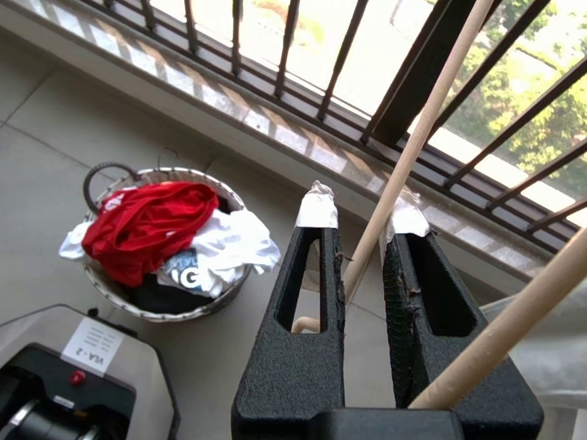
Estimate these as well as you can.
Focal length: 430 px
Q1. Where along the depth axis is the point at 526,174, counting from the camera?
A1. about 1014 mm

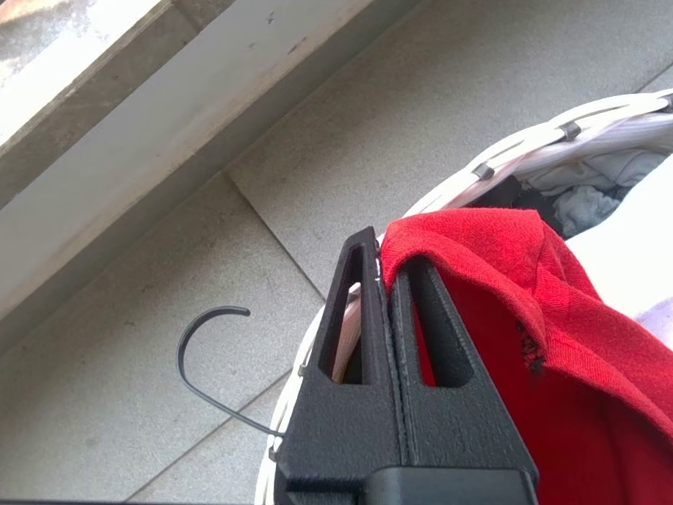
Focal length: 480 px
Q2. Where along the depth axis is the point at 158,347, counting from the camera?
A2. about 594 mm

